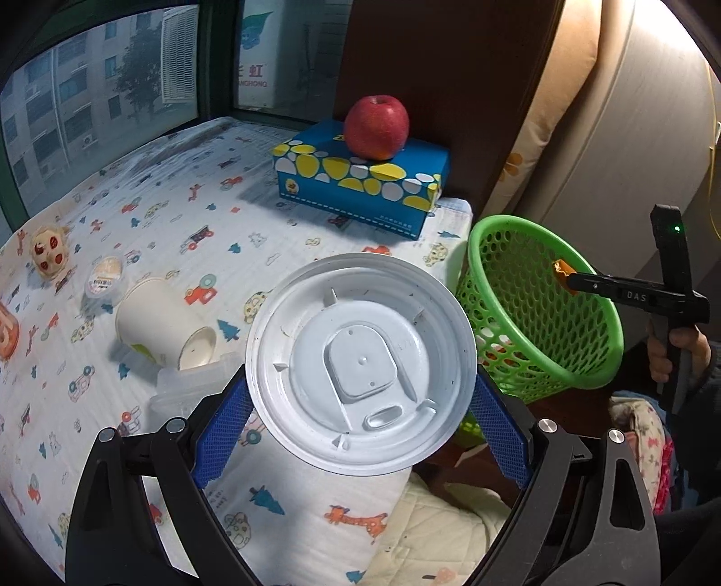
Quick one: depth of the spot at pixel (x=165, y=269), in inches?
11.0 inches

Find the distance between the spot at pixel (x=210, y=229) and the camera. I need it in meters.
0.332 meters

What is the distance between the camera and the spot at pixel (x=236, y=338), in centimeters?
24.6 centimeters

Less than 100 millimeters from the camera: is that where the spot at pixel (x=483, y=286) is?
no

